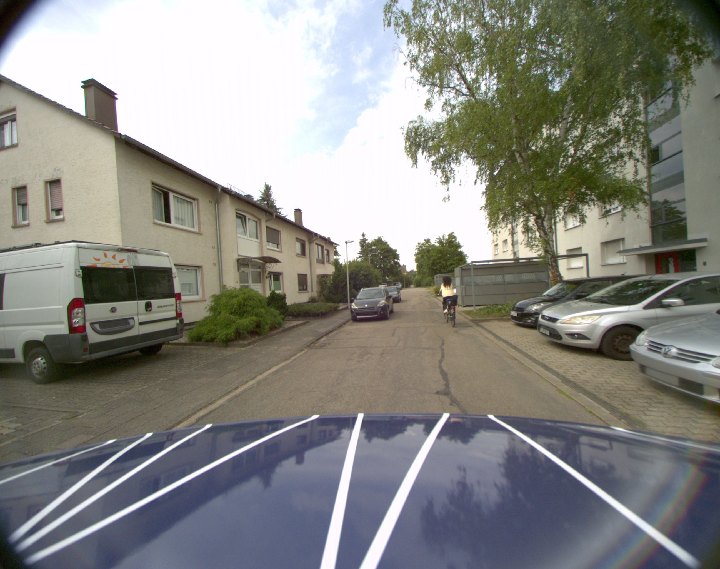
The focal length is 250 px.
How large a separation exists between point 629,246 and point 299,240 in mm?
19723

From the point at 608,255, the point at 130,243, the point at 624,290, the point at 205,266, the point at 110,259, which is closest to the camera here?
the point at 110,259

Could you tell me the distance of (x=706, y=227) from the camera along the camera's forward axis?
9.43 metres

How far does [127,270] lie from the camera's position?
517 cm

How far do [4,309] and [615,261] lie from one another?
22789 mm

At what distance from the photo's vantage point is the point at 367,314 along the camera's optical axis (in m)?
10.7

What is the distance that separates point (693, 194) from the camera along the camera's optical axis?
9806mm

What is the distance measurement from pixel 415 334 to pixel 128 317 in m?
7.28

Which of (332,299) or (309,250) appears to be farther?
(309,250)

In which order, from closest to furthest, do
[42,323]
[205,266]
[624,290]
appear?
1. [42,323]
2. [624,290]
3. [205,266]

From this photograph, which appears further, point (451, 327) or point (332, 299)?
point (332, 299)

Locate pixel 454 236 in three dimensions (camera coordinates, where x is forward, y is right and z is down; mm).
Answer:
(33022, 12077, -6622)

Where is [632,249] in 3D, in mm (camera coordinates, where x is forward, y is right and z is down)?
(12669, 13608, -1891)

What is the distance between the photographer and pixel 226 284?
11259 millimetres

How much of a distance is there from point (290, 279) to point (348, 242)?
4871 mm

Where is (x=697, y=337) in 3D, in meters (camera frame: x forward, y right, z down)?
(3.15, 4.18, 0.62)

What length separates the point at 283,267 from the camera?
16.9 metres

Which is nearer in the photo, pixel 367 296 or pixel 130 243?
pixel 130 243

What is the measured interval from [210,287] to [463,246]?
101 ft

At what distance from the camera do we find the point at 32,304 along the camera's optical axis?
14.3 feet

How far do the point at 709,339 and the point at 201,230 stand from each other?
1347 centimetres

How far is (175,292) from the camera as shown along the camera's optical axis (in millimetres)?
6057

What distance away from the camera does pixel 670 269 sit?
37.1ft
